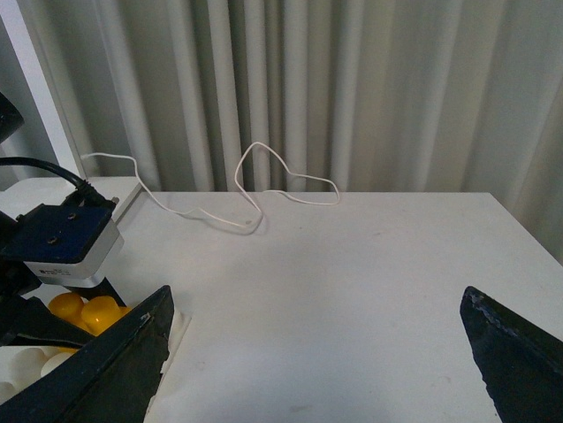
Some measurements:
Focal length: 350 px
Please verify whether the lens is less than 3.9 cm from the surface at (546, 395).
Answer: no
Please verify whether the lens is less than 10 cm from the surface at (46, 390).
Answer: yes
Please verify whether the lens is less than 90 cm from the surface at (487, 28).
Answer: yes
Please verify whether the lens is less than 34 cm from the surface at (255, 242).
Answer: no
